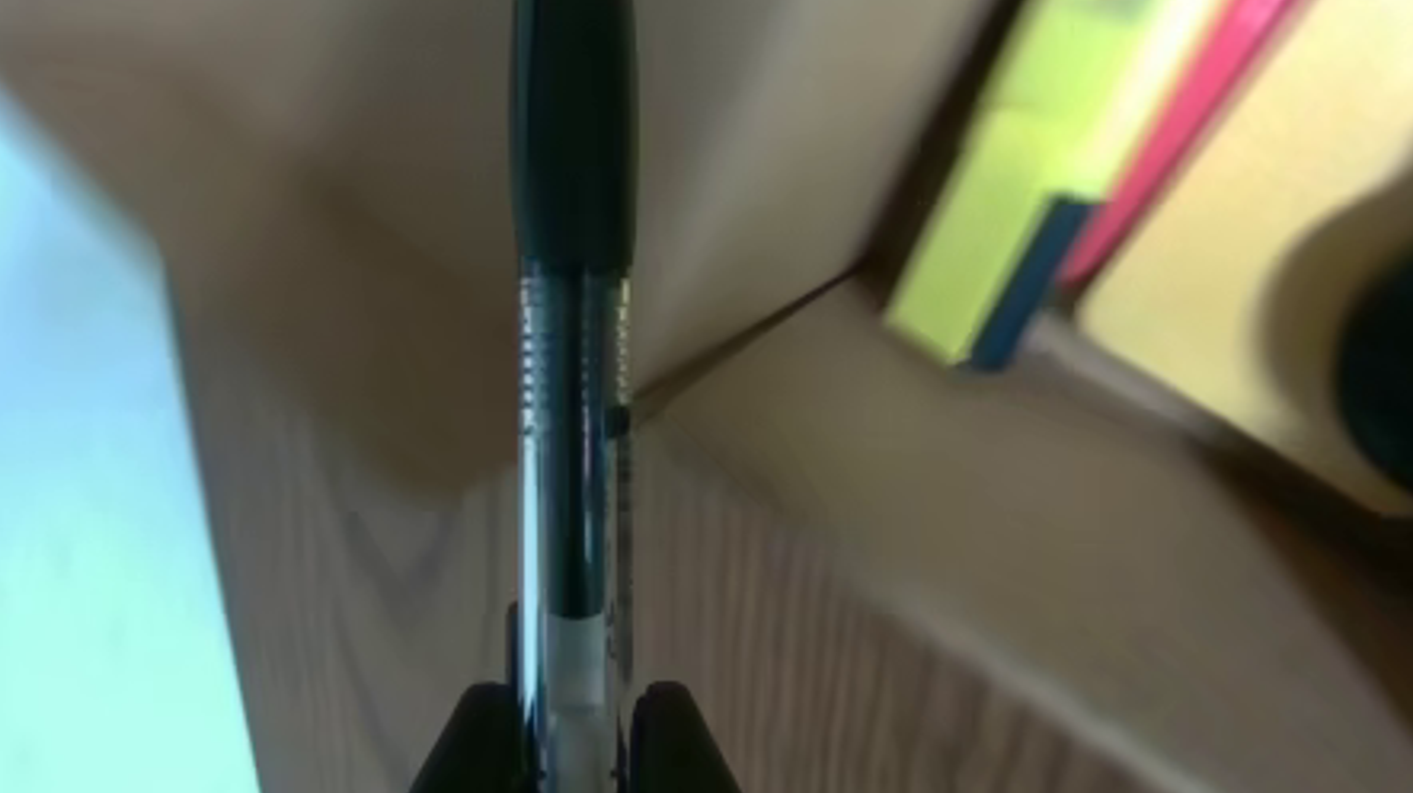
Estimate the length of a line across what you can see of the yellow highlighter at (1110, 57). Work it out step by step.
Physical size ≈ 2.5 cm
Edges: (1025, 5), (1167, 92)
Size in pixels = √((1167 - 1025)² + (92 - 5)²) = 167 px
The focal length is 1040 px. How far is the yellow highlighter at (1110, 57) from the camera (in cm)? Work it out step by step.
Depth = focal length × physical size / size in pixels = 1040 × 2.5 / 167 = 15.6 cm
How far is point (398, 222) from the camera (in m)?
0.18
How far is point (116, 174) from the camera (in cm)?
17.1
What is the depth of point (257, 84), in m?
0.19
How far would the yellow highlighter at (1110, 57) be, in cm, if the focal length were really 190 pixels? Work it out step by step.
Depth = focal length × physical size / size in pixels = 190 × 2.5 / 167 = 2.8 cm
